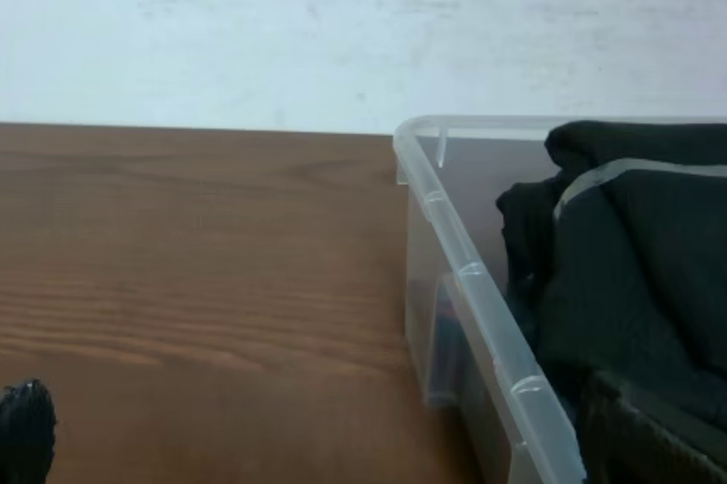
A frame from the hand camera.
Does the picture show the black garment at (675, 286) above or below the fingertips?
Above
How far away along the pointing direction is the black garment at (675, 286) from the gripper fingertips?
1.9 inches
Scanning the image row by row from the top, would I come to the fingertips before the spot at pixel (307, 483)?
Yes
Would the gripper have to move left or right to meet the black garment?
Right
